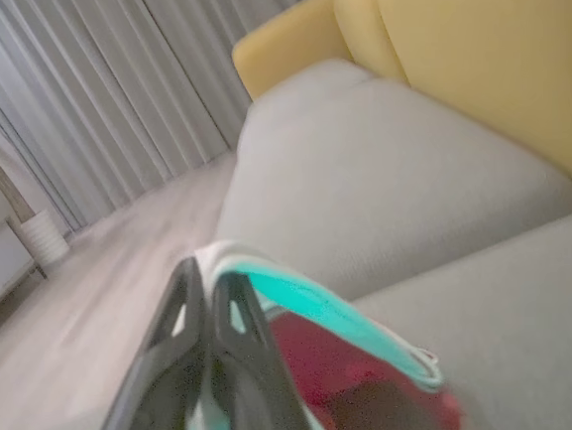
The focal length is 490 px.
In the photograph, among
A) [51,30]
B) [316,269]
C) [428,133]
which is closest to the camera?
[316,269]

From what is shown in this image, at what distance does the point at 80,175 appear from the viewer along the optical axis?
3.94 meters

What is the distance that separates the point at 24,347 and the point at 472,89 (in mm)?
2095

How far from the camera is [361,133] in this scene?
1.13 meters

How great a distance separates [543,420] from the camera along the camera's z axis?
12.60 inches

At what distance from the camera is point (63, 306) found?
91.58 inches

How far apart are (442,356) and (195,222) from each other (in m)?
2.19

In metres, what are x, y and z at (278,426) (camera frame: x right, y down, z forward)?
(-0.001, 0.029, 0.066)

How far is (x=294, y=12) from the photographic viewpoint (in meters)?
2.78

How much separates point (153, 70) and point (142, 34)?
26.7cm

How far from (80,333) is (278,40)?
6.126 ft

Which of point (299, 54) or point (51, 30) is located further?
point (51, 30)

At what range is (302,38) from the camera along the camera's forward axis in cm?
275.5

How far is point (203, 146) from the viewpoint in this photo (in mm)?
3889

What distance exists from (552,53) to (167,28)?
3.41 meters

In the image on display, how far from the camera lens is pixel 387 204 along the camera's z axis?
2.479 feet

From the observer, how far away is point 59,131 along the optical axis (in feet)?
12.53

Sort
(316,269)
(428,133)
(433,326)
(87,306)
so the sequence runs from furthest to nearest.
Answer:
(87,306), (428,133), (316,269), (433,326)

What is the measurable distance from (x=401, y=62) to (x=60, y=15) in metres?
3.02

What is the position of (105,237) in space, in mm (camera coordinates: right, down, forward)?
(-1252, 157, 3254)

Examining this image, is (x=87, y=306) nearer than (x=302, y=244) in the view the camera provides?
No

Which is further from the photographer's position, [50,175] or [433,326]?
[50,175]

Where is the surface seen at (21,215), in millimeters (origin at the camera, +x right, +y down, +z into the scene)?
(-1910, 2, 3288)
